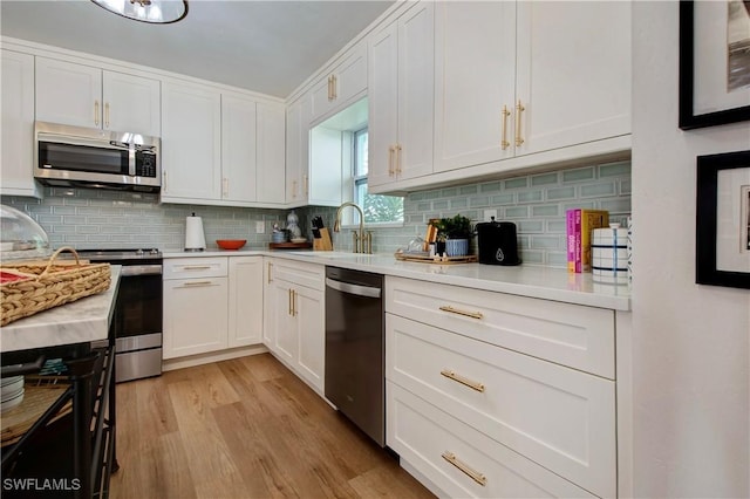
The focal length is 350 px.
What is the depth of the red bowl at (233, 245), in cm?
341.2
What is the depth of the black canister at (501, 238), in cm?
170.2
